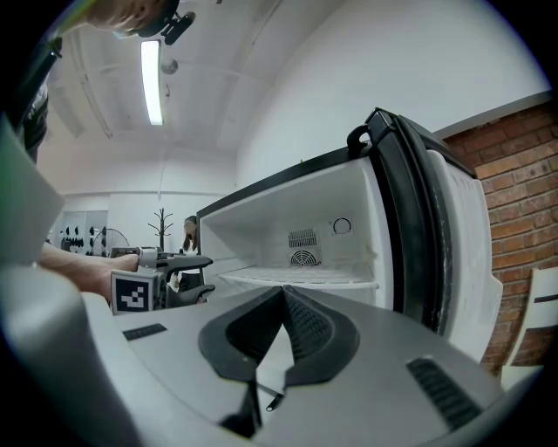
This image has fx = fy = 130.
Query: Pixel (357, 266) and pixel (391, 133): distance? Use cm.
Result: 25.1 centimeters.
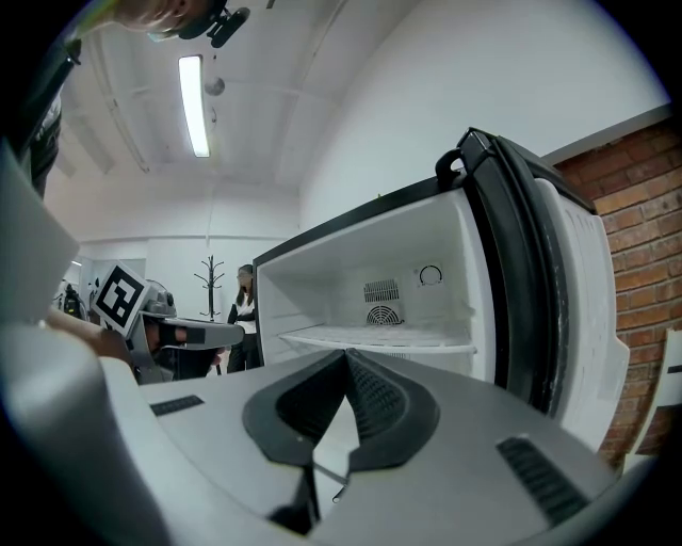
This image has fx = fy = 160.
Query: Pixel (276, 219) and pixel (287, 159): distance? Use cm.
Result: 95.6 centimeters.
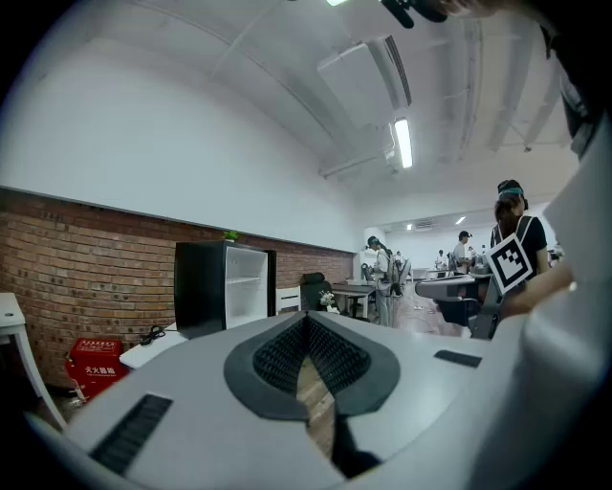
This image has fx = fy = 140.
Query: Pixel (405, 251) and pixel (334, 135): distance? Use cm.
Result: 485.1 centimeters.
